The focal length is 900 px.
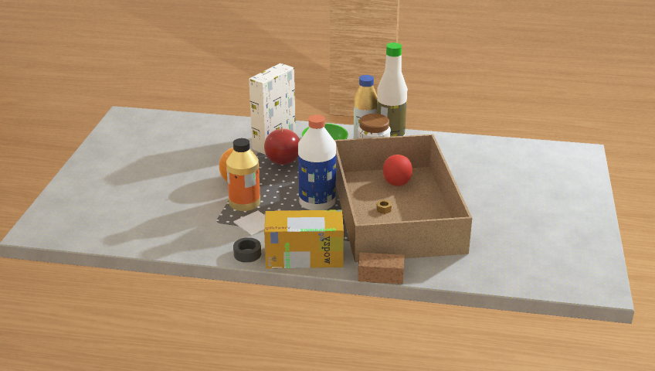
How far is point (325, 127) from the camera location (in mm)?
1929

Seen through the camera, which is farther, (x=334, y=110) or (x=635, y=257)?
(x=334, y=110)

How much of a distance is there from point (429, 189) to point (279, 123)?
0.35 metres

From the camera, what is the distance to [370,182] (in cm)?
176.8

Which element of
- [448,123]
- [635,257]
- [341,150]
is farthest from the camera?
[448,123]

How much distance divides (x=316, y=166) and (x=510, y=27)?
3.50 meters

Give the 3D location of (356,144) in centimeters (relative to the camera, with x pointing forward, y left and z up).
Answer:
(177.1, -5.7, 7.9)

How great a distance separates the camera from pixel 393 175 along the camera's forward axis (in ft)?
5.64

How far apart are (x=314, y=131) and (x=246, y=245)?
0.24 m

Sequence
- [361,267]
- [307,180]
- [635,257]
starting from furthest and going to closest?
[635,257] → [307,180] → [361,267]

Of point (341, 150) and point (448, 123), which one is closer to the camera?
point (341, 150)

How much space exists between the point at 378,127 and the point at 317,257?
35.8 cm

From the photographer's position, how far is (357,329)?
9.135ft

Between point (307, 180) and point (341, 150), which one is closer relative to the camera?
point (307, 180)

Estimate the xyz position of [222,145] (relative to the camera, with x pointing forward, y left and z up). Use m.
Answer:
(1.899, 0.221, 0.084)

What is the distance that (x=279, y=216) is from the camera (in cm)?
153.3

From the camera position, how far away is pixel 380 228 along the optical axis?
1519mm

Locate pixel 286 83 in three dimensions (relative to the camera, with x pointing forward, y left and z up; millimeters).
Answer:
(1842, 83, 207)

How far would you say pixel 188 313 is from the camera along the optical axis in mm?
2851

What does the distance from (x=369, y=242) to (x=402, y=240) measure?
0.183 feet

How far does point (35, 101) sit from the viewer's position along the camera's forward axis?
4124 millimetres

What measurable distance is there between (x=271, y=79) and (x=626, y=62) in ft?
10.34

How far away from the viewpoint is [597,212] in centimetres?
168.3
